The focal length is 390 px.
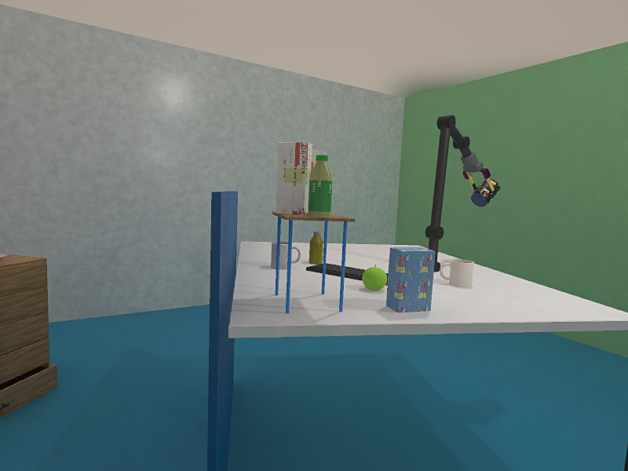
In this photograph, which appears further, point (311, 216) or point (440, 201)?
point (440, 201)

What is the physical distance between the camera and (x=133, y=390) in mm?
2272

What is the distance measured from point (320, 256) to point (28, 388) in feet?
5.777

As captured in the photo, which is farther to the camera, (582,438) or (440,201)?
(582,438)

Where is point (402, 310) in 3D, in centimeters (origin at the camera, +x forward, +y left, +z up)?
(102.5, -23.4, -19.8)

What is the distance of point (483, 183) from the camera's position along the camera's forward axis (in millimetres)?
1897

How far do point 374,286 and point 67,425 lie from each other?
1.751 metres

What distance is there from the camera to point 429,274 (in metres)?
1.039

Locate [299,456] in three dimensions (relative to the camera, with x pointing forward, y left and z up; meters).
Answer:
(1.768, 0.066, -1.008)

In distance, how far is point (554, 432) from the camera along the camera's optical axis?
80.55 inches

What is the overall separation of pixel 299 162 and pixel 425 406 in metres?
1.841

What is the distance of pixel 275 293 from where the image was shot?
3.736 ft

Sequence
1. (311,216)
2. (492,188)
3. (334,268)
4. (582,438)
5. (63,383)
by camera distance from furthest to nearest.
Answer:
1. (63,383)
2. (582,438)
3. (492,188)
4. (334,268)
5. (311,216)

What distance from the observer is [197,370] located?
2.563m

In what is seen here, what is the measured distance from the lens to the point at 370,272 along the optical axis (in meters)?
1.231

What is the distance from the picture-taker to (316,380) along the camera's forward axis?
98.28 inches

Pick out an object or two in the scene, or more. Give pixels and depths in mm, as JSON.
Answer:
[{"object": "bottle", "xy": [315, 249], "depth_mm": 1658}, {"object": "jar", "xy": [484, 193], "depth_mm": 1856}, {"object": "mug", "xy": [459, 273], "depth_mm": 1350}]

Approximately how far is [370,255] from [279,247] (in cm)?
94.7
